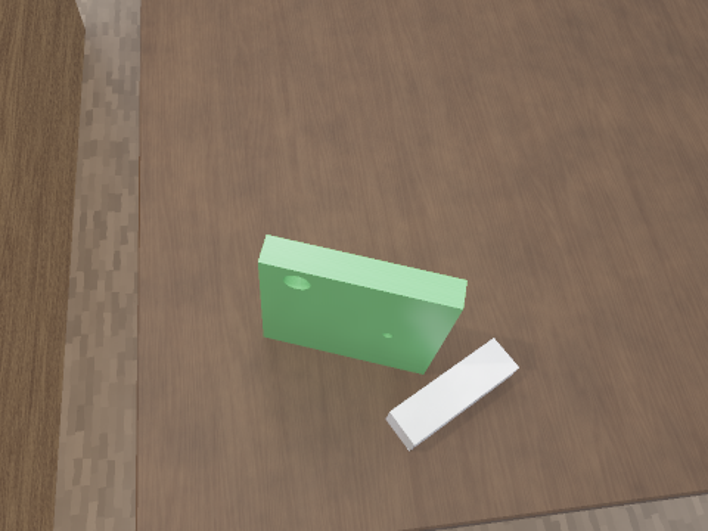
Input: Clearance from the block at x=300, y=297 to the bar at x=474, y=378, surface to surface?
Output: about 1.3cm
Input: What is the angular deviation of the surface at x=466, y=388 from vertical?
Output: about 90°
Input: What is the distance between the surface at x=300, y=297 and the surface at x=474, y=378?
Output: about 17.8cm
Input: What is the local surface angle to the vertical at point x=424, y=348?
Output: about 0°
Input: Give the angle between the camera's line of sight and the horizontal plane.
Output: about 62°
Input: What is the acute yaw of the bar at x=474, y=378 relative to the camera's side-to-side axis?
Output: about 36°
